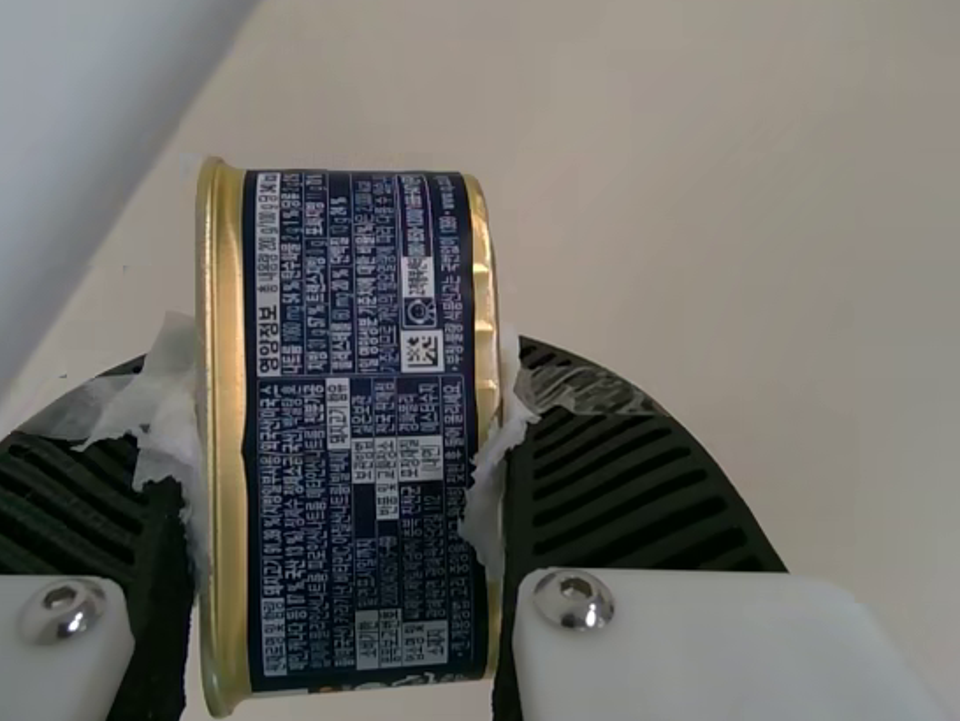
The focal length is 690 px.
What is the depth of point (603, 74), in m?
0.389
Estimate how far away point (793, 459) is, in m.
0.328
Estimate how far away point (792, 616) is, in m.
0.064
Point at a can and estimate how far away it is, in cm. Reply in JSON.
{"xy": [352, 394], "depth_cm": 10.1}
